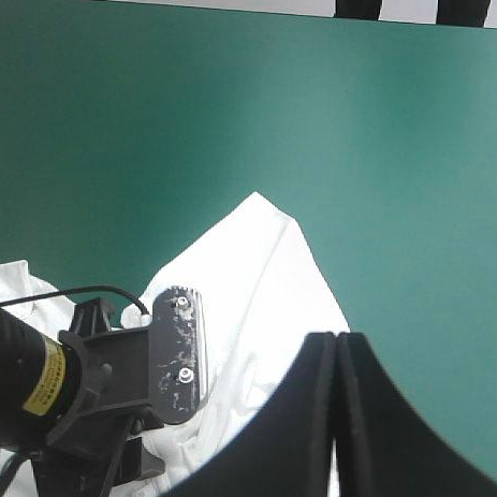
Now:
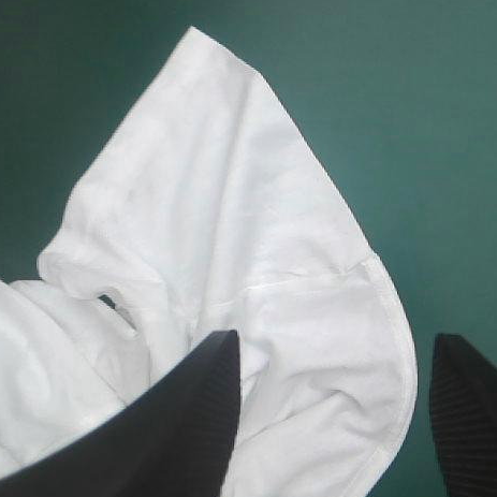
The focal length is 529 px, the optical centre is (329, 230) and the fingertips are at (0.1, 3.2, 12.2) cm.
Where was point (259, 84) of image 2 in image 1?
[292, 225]
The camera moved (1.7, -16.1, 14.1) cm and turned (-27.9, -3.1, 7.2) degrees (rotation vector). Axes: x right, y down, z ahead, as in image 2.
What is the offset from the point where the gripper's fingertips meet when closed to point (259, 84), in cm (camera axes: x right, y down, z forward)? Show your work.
Match in image 1: (292, 225)
Lens distortion: small
Without the rotation = (292, 225) rotated by (27.9, 3.1, -7.2) degrees = (300, -52)
Disparity in y = -52 − 84 = -136 px
Pixels from centre = -52 − 230 = -282 px
Depth = (focal length × move down − pixels from centre × move ahead) ÷ disparity = (529 × (-16.1) − (-282) × 14.1) ÷ (-136) = (-8516.9 − (-3976.2)) ÷ (-136) = -4540.7 ÷ (-136) = 33.4 cm
Right of the camera = (x − centre x) × depth ÷ focal length = (259 − 329) × 33.4 ÷ 529 = -4.4 cm
Down from the camera = (y − centre y) × depth ÷ focal length = (84 − 230) × 33.4 ÷ 529 = -9.2 cm
From the fingertips = (right, down, depth) − fingertips = (-4.4, -9.2, 33.4) − (0.1, 3.2, 12.2) = (-4.5, -12.4, 21.2) cm
Is that point where the fingertips would close? no
